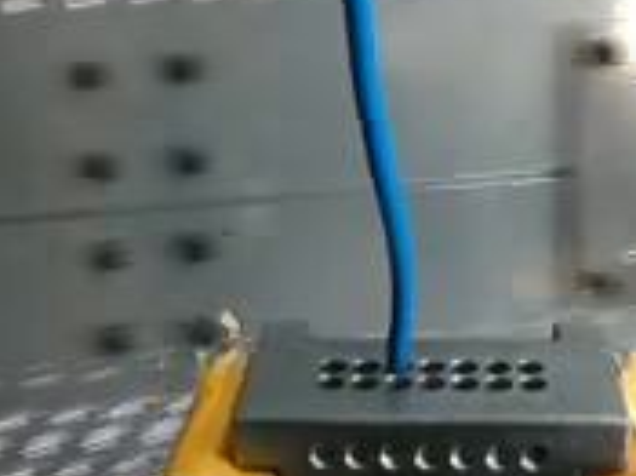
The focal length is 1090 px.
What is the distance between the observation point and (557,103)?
0.37 m

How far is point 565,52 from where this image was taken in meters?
0.36

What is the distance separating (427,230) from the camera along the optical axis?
0.38m

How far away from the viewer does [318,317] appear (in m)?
0.39

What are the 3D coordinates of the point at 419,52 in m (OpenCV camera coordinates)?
(0.034, -0.062, 0.365)

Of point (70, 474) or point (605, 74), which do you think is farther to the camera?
point (70, 474)

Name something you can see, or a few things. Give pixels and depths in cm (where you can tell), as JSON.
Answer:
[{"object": "blue cable", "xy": [368, 78]}, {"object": "metal plate", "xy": [630, 158], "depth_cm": 37.1}, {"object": "grey connector", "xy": [434, 408]}]

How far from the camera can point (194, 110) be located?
36.9cm

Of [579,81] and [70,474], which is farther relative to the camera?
[70,474]

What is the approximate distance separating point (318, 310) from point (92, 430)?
90 millimetres

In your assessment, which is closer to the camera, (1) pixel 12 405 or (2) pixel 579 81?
(2) pixel 579 81

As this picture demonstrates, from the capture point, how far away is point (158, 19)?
36.3cm

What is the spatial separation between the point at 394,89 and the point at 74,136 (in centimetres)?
10.7

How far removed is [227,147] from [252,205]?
0.85 inches

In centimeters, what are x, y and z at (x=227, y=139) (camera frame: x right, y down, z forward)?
(-3.0, -3.3, 37.2)

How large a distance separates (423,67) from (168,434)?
15.7cm

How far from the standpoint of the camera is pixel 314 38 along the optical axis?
0.36 m

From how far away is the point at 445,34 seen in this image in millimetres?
364
